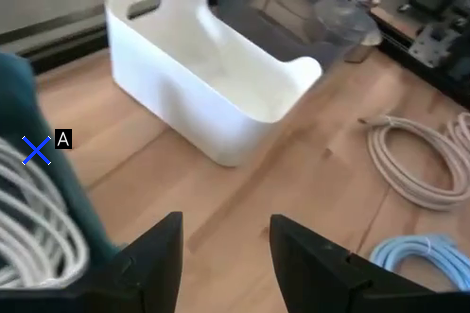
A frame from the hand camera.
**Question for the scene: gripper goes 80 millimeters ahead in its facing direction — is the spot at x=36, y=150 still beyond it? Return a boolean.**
true

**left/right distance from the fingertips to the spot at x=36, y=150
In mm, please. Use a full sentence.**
Laterally, the spot at x=36, y=150 lies away from the gripper tips by 145 millimeters to the left.

